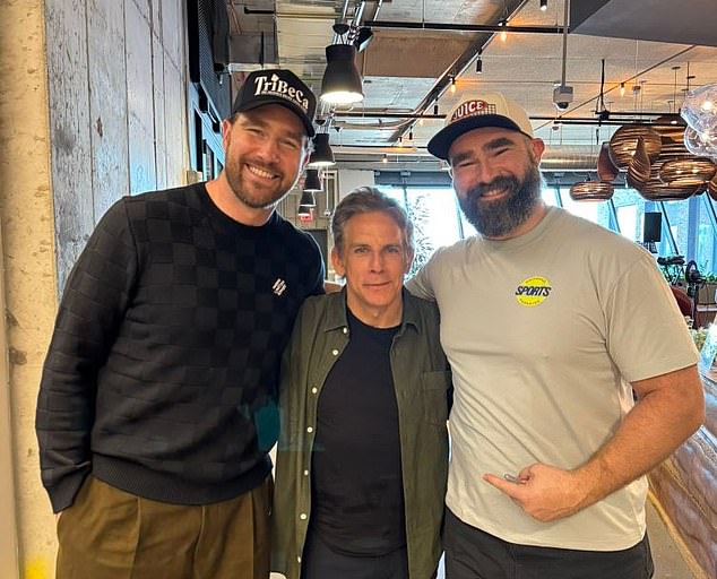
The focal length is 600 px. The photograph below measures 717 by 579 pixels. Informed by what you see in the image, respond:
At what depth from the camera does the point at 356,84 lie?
167 inches

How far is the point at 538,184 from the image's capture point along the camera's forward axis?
159 cm

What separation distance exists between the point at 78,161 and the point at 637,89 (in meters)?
8.28

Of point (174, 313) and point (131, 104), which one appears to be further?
point (131, 104)

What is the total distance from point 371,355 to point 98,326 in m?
0.68

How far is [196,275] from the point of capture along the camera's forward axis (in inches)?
58.3

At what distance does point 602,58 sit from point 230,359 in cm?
671

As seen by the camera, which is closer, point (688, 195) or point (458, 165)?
point (458, 165)

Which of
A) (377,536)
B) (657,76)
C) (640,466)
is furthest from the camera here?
(657,76)

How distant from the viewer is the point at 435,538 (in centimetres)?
162

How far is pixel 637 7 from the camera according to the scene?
252cm

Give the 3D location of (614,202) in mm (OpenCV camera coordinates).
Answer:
(6876, -2322, 16219)

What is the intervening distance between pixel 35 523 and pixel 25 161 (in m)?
0.98

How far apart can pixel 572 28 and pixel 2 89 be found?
7.98ft

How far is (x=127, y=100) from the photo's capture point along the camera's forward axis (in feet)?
7.93

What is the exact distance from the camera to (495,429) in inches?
57.6

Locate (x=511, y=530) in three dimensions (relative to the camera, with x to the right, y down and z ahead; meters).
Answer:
(0.37, 0.58, 1.45)

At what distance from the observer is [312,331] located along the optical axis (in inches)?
65.7

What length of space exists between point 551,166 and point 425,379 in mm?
11480

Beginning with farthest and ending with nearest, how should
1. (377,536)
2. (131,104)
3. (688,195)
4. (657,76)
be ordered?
(657,76)
(688,195)
(131,104)
(377,536)

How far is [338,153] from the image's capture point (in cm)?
1352

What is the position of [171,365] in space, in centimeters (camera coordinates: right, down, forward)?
(-45, 18, 144)

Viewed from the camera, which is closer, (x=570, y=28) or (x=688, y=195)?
(x=570, y=28)
